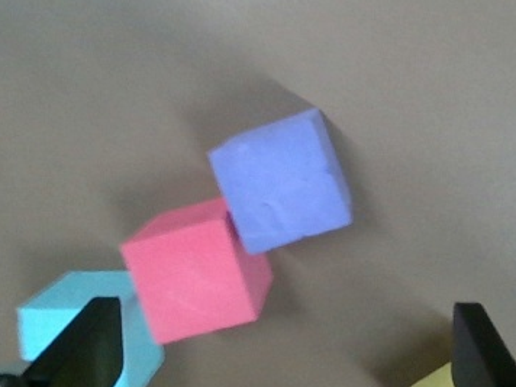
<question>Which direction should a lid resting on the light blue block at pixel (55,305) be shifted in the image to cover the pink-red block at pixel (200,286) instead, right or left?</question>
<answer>right</answer>
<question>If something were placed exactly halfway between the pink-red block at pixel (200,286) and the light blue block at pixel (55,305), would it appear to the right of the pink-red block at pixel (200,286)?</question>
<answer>no</answer>
